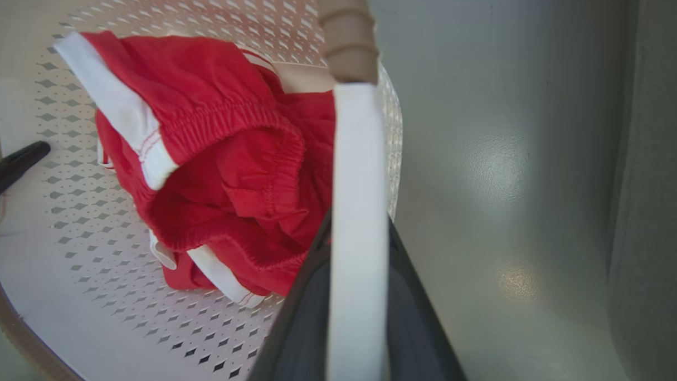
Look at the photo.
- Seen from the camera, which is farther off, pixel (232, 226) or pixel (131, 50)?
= pixel (232, 226)
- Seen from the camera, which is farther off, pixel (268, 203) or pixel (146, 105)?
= pixel (268, 203)
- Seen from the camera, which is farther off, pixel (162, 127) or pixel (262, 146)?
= pixel (262, 146)
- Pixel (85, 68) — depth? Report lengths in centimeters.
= 12.1
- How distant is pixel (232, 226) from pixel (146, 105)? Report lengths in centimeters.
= 8.3
